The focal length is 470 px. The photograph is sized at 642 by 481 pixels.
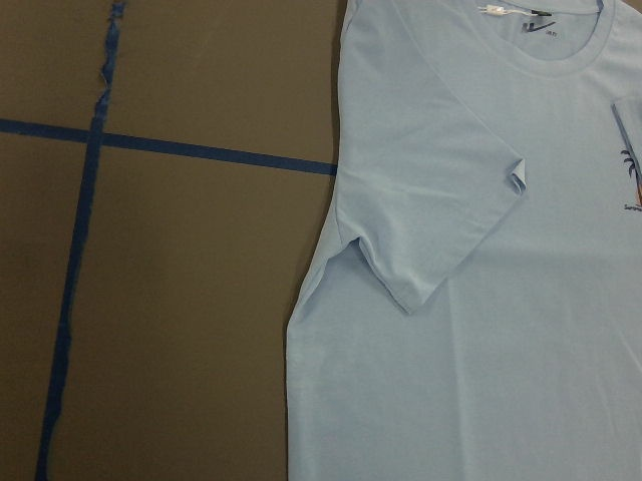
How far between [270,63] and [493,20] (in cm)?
23.2

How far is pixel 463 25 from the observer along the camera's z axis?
17.58 inches

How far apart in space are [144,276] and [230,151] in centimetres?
11.5

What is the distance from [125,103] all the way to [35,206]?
0.100 m

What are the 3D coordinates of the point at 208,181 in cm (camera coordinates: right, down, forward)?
(-8.7, -4.7, 35.8)

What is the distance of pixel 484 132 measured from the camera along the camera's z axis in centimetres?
42.5

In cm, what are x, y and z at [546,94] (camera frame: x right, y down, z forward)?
(21.9, -14.5, 45.4)

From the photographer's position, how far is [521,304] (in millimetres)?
403

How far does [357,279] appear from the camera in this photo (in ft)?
1.213

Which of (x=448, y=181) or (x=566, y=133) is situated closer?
(x=448, y=181)

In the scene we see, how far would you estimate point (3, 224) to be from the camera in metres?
0.317

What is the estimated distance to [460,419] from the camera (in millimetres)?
370

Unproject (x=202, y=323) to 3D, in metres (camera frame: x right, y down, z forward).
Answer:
(-0.086, 0.058, 0.337)

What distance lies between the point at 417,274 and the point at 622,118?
0.286 m

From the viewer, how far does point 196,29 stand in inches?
14.93

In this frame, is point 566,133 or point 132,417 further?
point 566,133

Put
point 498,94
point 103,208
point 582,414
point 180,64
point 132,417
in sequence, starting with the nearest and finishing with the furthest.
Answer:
point 132,417, point 103,208, point 180,64, point 582,414, point 498,94

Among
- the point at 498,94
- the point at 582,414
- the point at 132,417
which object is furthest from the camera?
the point at 498,94

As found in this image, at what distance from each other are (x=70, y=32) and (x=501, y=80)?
0.373m

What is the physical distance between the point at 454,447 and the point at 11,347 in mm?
327

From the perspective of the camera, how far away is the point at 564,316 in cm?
41.1

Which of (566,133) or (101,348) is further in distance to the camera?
(566,133)

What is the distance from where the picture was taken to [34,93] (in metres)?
0.339
